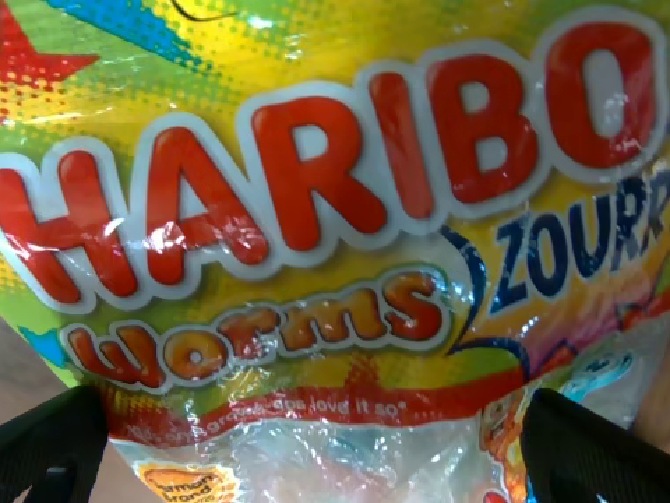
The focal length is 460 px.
| left-right and up-down from the tool axis to the glossy Haribo bag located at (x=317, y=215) | Right by 0.2 cm, then up by 4.7 cm. |
